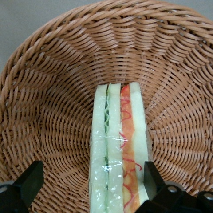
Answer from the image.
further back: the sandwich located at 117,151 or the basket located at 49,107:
basket
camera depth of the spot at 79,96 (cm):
21
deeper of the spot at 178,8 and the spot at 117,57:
spot at 117,57
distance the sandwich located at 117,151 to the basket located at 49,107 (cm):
11
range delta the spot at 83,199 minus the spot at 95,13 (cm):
10
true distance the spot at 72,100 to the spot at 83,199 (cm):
14
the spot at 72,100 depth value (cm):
21
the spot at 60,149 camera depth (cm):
23
